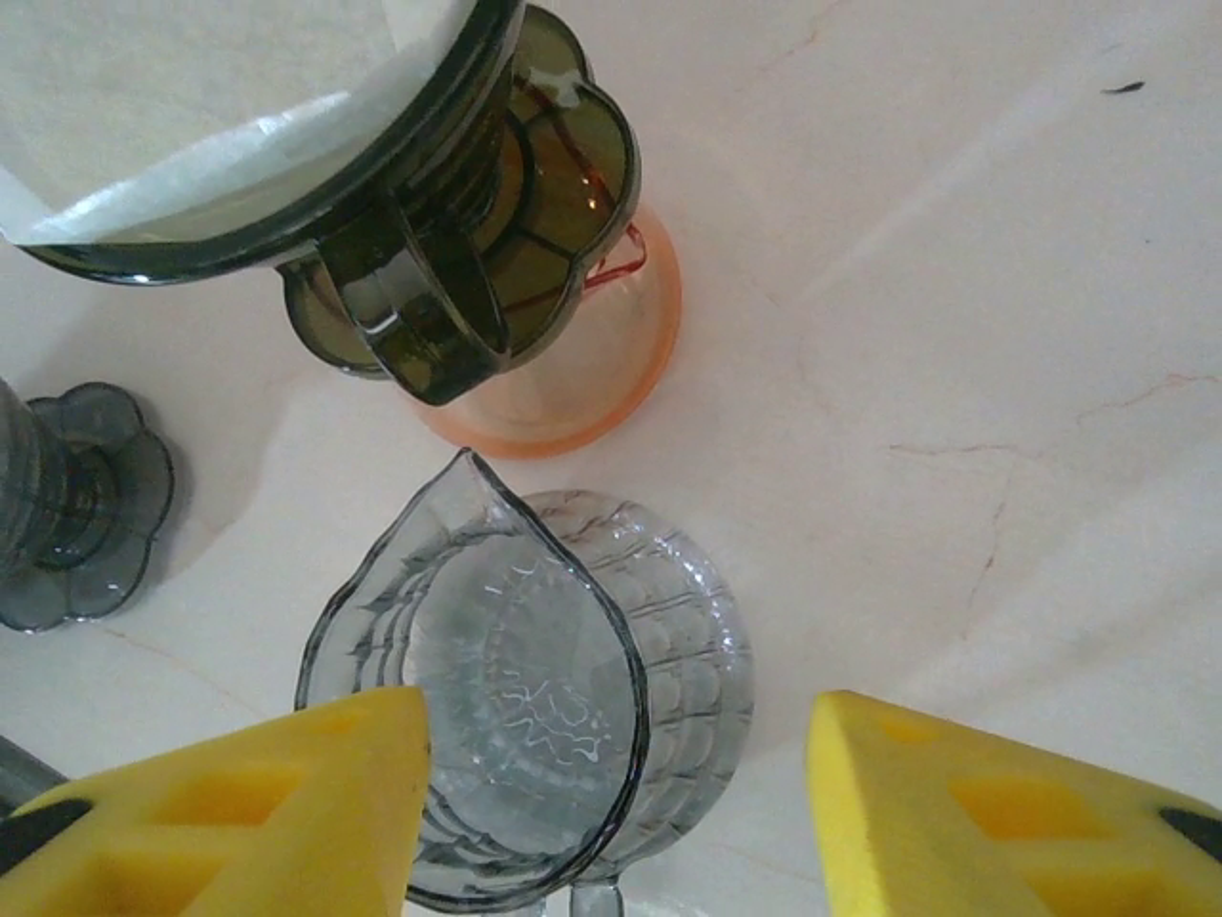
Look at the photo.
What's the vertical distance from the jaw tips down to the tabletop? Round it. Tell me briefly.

The tips are 14 cm up.

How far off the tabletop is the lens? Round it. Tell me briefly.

It's 24 cm up.

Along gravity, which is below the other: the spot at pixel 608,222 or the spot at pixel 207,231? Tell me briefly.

The spot at pixel 608,222 is lower.

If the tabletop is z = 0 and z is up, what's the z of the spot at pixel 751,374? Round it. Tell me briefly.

It's 0 cm up.

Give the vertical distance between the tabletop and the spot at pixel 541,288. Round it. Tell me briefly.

It's 9 cm up.

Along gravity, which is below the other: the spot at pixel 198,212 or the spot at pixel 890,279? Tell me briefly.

The spot at pixel 890,279 is lower.

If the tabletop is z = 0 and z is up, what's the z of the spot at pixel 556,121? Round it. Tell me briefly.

It's 9 cm up.

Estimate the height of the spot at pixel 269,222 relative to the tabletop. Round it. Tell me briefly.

It's 16 cm up.

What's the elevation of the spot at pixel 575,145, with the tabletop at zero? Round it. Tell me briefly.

Its height is 9 cm.

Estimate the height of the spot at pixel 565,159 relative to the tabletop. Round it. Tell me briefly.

It's 9 cm up.

